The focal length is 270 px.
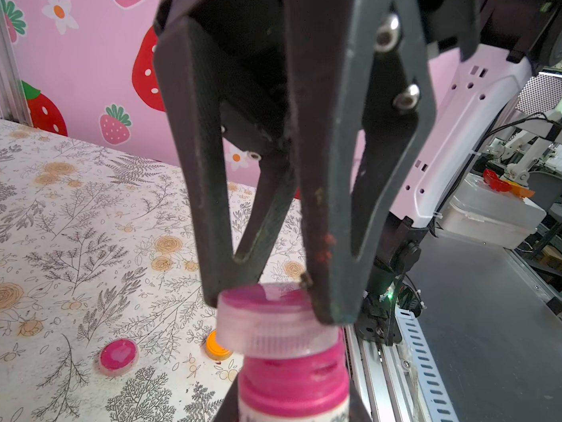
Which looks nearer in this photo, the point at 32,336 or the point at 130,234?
the point at 32,336

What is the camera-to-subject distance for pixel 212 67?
0.084 metres

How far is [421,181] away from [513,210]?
561mm

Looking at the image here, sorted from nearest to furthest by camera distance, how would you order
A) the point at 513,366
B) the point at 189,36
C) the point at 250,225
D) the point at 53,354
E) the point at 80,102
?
the point at 189,36 < the point at 250,225 < the point at 53,354 < the point at 513,366 < the point at 80,102

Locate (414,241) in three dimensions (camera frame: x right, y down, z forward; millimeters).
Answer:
(185, 40, 354)

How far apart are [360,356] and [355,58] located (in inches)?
14.51

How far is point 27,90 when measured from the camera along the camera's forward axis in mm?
630

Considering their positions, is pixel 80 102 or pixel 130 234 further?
pixel 80 102

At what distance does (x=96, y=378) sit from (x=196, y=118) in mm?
289

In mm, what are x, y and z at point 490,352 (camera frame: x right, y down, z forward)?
(336, 212, 387)

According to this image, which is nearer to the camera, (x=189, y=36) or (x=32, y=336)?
(x=189, y=36)

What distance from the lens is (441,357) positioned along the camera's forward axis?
1.182 ft

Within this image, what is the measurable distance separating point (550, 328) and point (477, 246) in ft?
0.824

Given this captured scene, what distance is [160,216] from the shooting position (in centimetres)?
47.1

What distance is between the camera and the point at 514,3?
23.6 centimetres

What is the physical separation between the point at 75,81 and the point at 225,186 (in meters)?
0.705

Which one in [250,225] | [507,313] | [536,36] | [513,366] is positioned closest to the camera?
[250,225]

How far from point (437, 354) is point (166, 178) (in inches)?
22.19

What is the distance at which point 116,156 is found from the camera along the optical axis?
59.1 cm

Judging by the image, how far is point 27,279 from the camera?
1.074 ft

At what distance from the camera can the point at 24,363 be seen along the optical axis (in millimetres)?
258

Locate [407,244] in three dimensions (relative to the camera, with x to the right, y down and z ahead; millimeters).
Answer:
(176, 45, 355)

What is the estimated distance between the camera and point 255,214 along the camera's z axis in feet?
0.397
